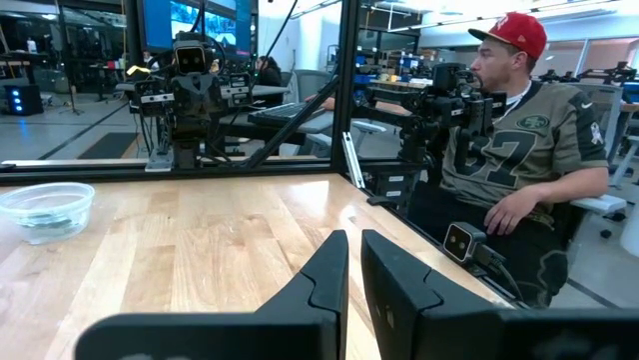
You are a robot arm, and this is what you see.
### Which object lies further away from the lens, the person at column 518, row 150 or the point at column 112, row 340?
That would be the person at column 518, row 150.

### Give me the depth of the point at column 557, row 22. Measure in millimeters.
Its depth is about 4138 mm.

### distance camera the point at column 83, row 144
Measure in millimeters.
Roughly 3650 mm from the viewpoint.

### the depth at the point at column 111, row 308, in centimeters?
Maybe 32.5 cm.

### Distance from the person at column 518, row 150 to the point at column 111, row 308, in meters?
Just about 0.940 m.

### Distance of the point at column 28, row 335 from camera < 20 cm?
No

